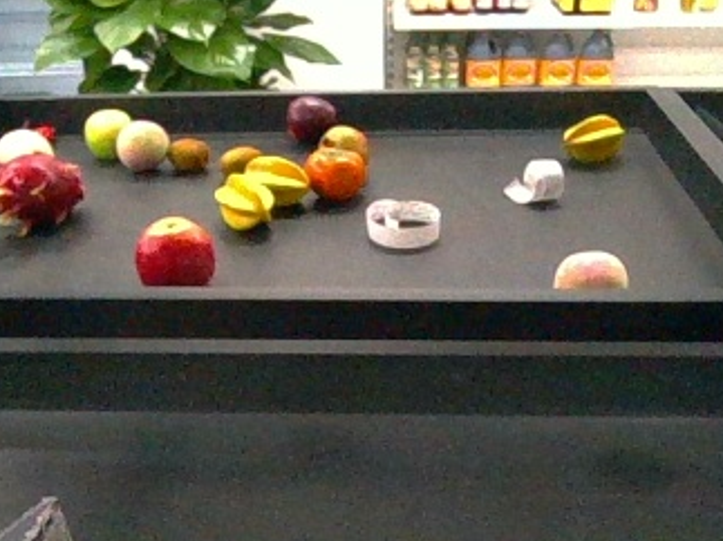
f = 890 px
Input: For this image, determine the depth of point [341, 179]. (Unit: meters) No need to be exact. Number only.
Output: 1.3
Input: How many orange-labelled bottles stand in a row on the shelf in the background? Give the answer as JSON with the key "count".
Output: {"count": 4}
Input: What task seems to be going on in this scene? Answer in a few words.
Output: Sorting or picking up fruit
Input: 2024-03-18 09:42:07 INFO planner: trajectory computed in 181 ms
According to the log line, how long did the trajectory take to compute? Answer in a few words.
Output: 181 ms
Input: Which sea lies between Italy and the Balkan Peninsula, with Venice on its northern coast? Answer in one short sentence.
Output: It is the Adriatic Sea.
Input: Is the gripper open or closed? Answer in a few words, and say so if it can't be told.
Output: Can't tell from this view
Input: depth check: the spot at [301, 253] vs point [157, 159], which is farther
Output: point [157, 159]
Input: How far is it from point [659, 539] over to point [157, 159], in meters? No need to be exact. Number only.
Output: 1.0
